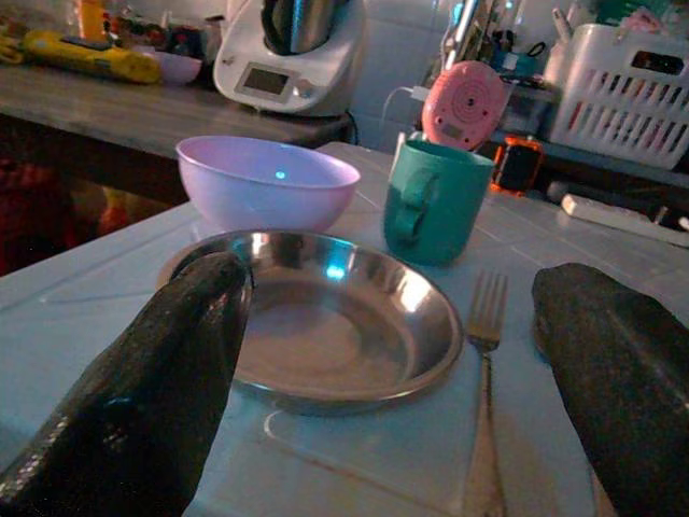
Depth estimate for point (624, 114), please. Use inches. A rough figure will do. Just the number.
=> 30
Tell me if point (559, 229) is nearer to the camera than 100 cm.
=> yes
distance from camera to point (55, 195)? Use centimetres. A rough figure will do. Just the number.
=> 103
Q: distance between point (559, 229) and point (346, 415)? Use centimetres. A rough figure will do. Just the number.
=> 48
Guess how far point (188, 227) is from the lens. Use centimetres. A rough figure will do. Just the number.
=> 34
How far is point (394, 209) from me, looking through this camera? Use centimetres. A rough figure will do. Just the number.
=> 37
